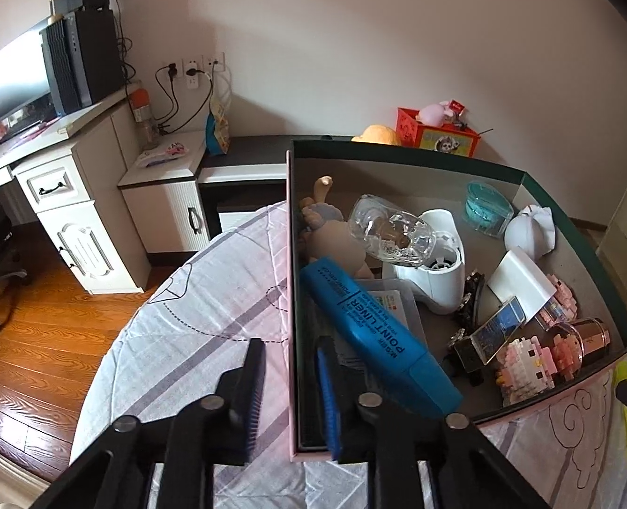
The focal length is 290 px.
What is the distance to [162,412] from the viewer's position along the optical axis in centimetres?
12.1

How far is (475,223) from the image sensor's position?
245 mm

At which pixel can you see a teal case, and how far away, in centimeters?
(486, 208), 23.2 centimeters

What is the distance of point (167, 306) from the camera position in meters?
0.171

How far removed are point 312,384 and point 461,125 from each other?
4.337 feet

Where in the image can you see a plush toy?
(331,235)

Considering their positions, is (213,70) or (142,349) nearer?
(142,349)

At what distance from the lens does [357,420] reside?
7.0 centimetres

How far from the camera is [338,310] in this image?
0.420 ft

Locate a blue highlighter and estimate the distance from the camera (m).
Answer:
[375, 333], 0.118 m

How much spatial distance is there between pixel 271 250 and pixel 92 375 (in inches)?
38.87

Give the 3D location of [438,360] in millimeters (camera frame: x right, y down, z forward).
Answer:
(76, 62, 152)

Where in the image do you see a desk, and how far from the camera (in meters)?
[58, 151], 0.515 meters

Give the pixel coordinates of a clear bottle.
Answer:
(392,235)

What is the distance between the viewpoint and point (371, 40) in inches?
35.20

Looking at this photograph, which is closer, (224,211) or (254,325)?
(254,325)

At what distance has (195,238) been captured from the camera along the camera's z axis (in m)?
1.008

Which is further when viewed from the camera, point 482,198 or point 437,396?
point 482,198

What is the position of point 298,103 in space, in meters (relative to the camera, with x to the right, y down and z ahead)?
(-0.050, -0.617, 1.060)

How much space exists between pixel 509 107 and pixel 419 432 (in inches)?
64.77

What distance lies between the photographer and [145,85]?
0.867 meters

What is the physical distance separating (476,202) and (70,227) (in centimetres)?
105.6

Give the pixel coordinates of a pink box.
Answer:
(290, 291)
